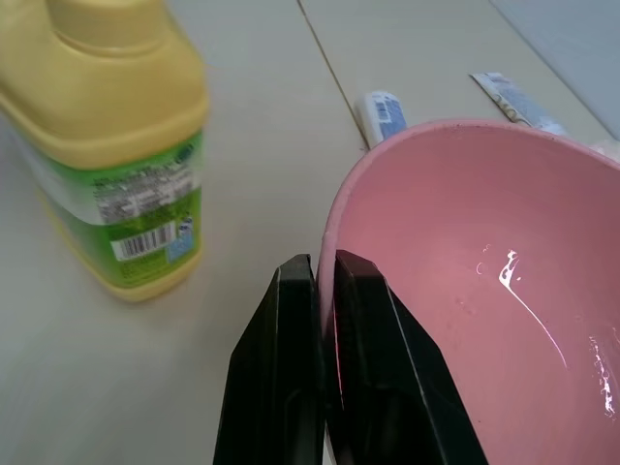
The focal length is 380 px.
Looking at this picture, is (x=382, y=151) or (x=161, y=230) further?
(x=161, y=230)

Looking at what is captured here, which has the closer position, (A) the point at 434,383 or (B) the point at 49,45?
(A) the point at 434,383

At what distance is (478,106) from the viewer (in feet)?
1.290

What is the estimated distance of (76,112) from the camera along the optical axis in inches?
4.15

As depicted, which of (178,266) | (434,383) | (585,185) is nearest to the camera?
(434,383)

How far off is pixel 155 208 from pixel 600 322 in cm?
18.1

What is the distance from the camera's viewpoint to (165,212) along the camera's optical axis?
0.154m

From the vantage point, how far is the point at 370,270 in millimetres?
79

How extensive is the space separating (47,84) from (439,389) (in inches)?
4.72

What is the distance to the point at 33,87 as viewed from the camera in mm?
103

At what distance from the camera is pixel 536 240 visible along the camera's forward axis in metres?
0.154

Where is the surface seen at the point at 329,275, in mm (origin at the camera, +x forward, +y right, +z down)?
(82, 5, 9)

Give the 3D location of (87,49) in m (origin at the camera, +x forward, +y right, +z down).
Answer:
(0.100, -0.058, -0.048)

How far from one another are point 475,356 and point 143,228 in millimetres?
139

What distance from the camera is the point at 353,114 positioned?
0.342 m

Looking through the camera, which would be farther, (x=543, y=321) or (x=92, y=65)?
(x=543, y=321)

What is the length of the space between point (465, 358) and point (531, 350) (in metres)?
0.031

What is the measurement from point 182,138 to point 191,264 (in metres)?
0.092

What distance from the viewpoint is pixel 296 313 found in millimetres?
68

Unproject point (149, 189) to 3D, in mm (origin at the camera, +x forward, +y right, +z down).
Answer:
(138, -56, -16)

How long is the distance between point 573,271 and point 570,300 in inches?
0.47

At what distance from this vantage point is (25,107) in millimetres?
107

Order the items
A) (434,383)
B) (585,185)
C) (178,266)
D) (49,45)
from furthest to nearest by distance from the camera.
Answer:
(178,266), (585,185), (49,45), (434,383)
